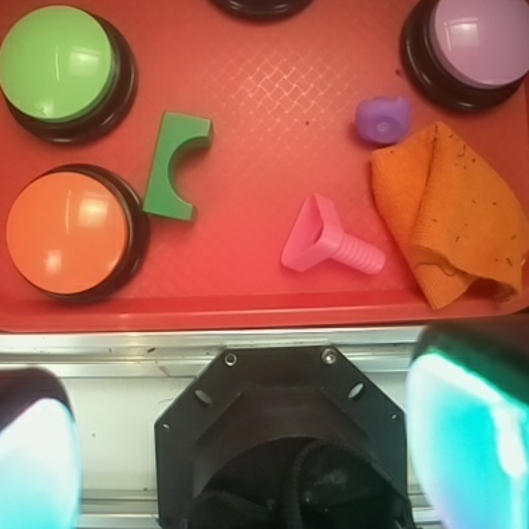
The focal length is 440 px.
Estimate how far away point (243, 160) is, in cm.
28.5
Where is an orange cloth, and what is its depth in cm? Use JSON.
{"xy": [453, 212], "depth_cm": 25.4}
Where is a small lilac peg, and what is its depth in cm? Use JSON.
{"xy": [383, 117], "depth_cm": 25.8}
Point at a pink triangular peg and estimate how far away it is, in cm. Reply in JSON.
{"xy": [327, 240], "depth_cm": 24.3}
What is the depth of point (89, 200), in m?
0.252
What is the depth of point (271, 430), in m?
0.204
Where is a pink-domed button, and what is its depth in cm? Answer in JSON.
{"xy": [486, 31], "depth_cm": 25.6}
